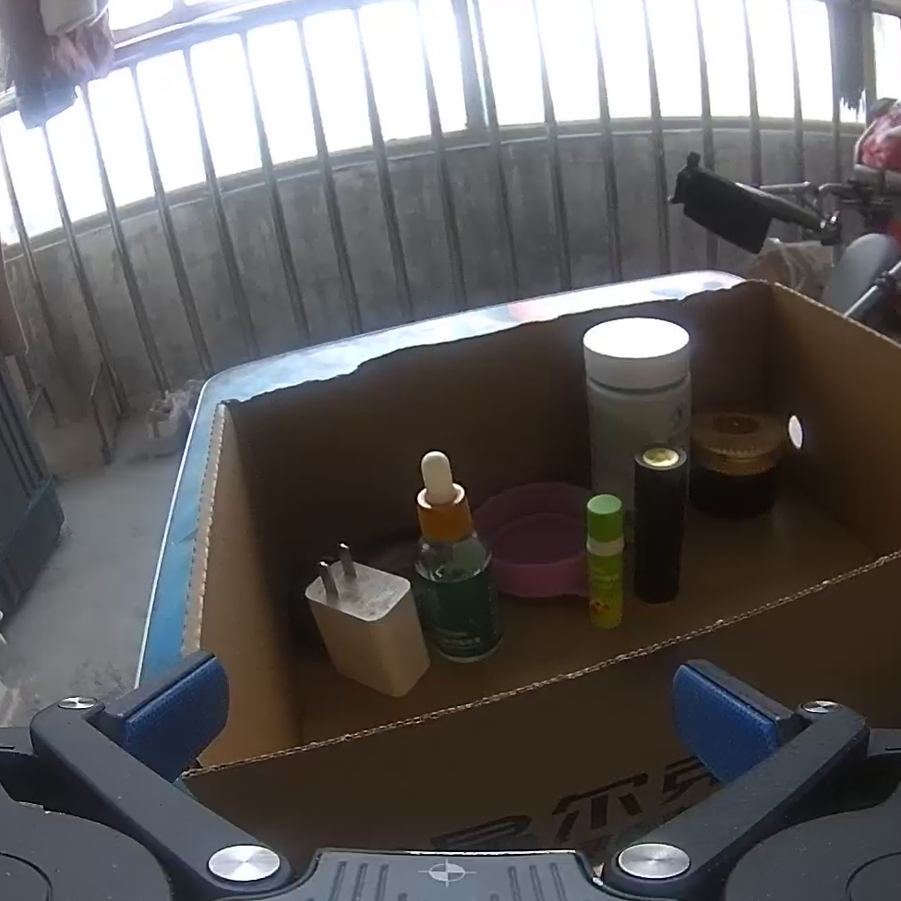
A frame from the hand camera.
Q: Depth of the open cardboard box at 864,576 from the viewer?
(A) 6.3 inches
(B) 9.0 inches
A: A
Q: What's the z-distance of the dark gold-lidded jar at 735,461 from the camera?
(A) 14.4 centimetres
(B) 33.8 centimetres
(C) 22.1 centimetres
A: B
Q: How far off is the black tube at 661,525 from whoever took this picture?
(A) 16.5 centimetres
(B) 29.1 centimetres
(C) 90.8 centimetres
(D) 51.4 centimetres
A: B
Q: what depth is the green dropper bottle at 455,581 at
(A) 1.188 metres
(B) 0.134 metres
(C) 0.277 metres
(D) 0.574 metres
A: C
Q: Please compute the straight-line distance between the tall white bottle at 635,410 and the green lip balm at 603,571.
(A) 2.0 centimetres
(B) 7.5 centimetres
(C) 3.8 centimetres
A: B
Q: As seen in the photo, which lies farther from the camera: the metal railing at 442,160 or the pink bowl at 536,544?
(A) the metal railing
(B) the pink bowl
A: A
